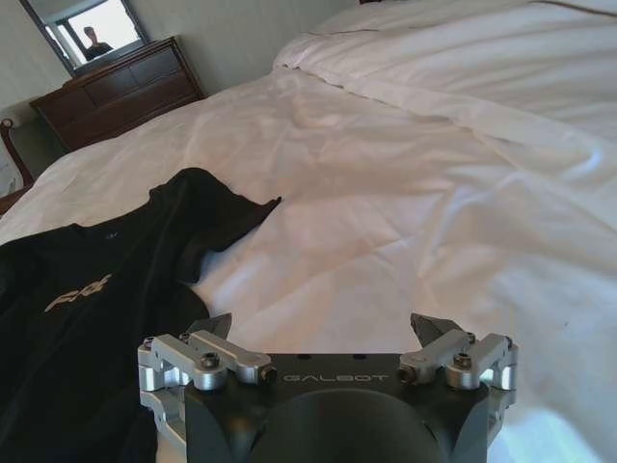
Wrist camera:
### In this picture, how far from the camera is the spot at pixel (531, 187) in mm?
338

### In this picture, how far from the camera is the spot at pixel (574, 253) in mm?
275

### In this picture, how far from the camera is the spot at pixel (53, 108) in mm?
2780

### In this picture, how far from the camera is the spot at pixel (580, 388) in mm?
217

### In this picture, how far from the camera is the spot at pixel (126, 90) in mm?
2828

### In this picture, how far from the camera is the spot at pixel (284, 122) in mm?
817

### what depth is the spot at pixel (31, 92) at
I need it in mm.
3099

